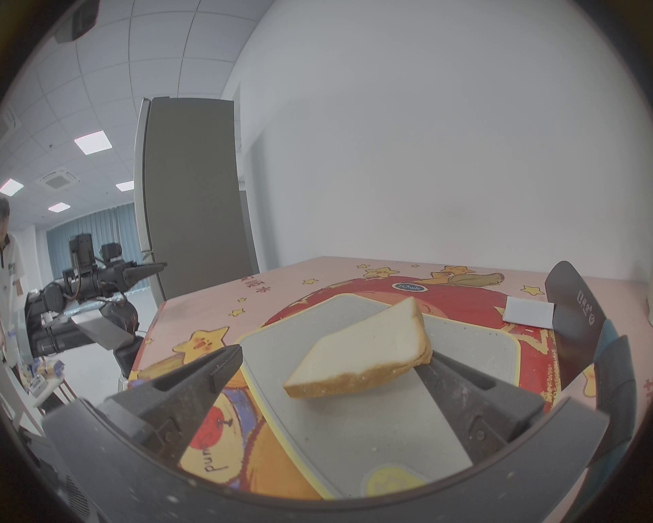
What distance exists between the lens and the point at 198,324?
0.247m

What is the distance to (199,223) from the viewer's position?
70.2 centimetres

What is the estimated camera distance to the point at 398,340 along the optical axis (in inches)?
3.86

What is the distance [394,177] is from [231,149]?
81.6cm

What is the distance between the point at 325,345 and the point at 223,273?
82.3 cm

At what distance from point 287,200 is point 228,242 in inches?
14.23

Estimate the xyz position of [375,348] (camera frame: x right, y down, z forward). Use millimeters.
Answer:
(32, 56, 104)

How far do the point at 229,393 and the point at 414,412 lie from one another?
0.145 metres

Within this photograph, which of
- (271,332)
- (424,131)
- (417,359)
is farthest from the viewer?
(424,131)

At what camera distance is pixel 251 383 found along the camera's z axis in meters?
0.131

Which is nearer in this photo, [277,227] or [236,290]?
[236,290]

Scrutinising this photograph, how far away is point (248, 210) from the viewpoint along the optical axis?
4.150 ft

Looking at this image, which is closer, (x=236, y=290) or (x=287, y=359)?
(x=287, y=359)

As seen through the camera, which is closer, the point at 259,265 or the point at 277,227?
the point at 277,227

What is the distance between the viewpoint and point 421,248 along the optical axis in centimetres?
42.0

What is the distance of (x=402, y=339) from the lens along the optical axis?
96mm

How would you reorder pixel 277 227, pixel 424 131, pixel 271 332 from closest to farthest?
pixel 271 332 → pixel 424 131 → pixel 277 227

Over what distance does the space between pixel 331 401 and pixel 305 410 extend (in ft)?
0.065

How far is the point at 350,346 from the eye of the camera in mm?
122

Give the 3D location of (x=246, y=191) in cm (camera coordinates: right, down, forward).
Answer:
(-61.2, -53.9, 123.7)

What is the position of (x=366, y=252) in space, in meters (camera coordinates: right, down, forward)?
(0.131, -0.031, 0.559)

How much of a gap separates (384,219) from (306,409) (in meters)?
0.478

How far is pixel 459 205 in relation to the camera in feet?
1.073
